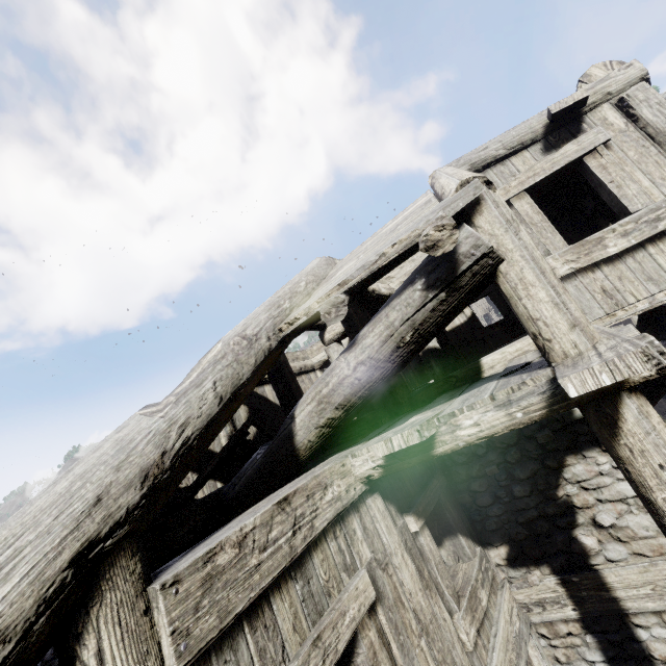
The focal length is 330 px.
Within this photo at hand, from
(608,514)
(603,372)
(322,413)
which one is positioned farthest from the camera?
(608,514)

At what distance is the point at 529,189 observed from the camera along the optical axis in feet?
15.4

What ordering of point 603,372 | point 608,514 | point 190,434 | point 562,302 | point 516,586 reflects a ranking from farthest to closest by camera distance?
point 516,586 > point 608,514 > point 562,302 > point 190,434 > point 603,372

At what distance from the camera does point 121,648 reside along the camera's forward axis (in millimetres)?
1565

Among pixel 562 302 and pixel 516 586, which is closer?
pixel 562 302

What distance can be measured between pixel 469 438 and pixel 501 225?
1.83m

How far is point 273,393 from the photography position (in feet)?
32.7

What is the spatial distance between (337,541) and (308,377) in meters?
8.79

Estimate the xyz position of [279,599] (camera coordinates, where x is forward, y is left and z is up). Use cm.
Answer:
(230, 37, -184)

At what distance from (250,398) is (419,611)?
6.83 m

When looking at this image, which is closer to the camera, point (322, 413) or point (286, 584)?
point (286, 584)

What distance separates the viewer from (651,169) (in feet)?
13.1

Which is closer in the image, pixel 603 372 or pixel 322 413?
pixel 603 372

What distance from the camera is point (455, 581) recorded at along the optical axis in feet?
13.8

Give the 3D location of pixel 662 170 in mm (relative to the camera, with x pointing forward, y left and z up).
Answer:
(3953, -3910, 1933)

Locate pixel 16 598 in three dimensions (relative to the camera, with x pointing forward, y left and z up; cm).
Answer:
(134, 128, -107)

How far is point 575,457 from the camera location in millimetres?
4355

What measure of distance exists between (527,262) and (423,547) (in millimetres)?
3278

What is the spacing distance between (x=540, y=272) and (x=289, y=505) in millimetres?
2733

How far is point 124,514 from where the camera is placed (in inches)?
69.2

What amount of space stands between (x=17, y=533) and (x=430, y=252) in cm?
296

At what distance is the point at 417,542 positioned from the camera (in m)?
3.80

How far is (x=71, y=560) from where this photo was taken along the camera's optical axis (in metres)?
1.52
